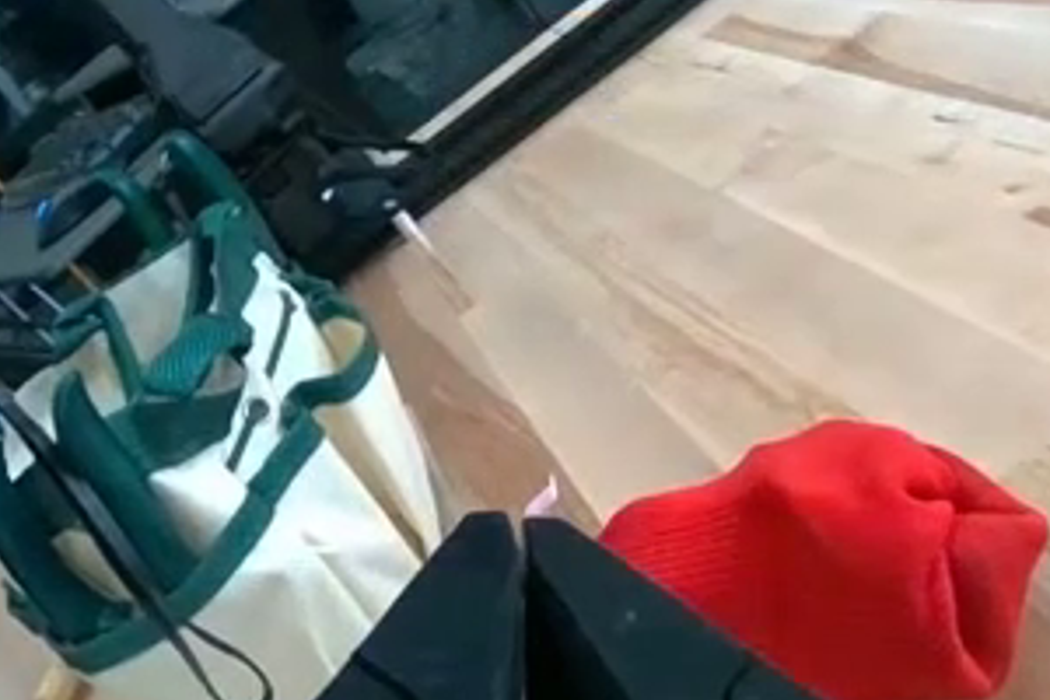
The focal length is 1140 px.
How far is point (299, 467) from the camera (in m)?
0.34
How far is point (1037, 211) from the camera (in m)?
0.39
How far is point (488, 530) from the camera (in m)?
0.10
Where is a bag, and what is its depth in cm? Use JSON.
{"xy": [197, 498], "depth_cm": 32.0}
